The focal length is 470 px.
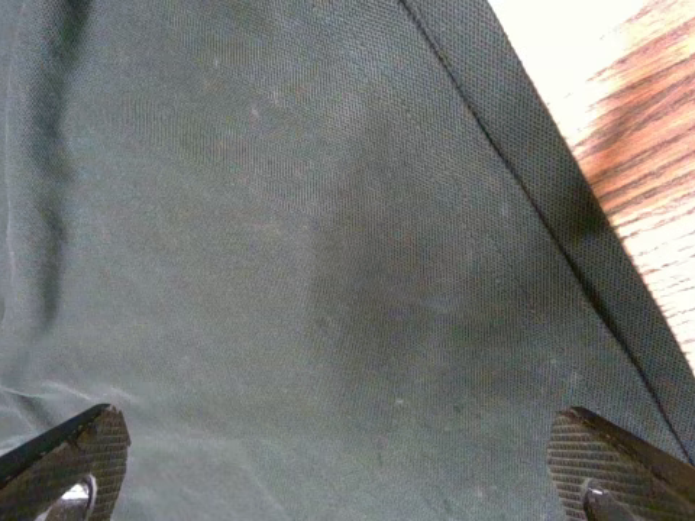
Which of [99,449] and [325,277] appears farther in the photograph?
[325,277]

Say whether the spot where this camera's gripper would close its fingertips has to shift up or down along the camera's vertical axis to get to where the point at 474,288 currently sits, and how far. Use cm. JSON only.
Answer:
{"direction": "up", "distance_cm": 2.6}

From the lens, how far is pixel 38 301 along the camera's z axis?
23.5cm

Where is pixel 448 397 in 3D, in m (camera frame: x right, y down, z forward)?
(0.034, 0.047, 0.161)

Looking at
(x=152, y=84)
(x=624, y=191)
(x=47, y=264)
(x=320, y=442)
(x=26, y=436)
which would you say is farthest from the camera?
(x=26, y=436)

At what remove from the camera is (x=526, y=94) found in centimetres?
11.5

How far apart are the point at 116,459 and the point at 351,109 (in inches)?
4.05

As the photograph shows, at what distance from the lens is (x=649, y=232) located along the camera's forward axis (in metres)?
0.12

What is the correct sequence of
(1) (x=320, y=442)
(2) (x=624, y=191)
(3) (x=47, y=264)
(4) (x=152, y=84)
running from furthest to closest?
(3) (x=47, y=264) → (1) (x=320, y=442) → (4) (x=152, y=84) → (2) (x=624, y=191)

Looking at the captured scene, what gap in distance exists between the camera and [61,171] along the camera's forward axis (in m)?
0.19

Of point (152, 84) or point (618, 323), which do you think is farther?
point (152, 84)

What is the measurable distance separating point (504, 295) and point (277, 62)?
9.5 centimetres

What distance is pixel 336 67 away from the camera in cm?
12.9

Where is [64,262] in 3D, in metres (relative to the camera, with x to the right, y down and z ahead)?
(-0.131, 0.001, 0.214)

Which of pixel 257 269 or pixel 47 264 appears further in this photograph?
pixel 47 264

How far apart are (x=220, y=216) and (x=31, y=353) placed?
0.17 m

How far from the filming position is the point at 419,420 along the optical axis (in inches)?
6.72

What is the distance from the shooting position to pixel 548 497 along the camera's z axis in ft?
0.53

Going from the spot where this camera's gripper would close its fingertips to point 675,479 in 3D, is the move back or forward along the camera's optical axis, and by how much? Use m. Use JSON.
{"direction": "back", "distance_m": 0.031}

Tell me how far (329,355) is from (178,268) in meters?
0.07

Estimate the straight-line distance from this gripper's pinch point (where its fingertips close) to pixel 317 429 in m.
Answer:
0.10

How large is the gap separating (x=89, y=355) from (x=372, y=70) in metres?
0.20

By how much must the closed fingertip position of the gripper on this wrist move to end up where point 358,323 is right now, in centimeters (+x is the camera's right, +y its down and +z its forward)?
(0.6, -1.3, 6.8)

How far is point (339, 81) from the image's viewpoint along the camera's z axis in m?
0.13

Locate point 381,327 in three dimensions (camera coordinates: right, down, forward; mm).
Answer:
(11, 23, 160)

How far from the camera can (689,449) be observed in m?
0.14
